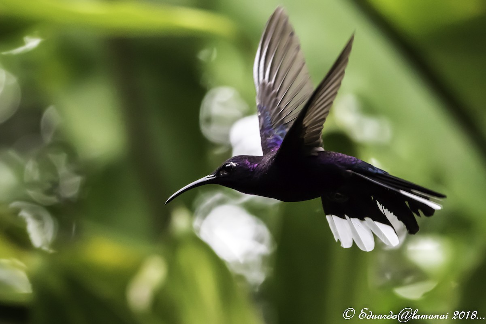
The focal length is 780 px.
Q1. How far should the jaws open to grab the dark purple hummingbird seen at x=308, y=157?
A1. 10.6 cm

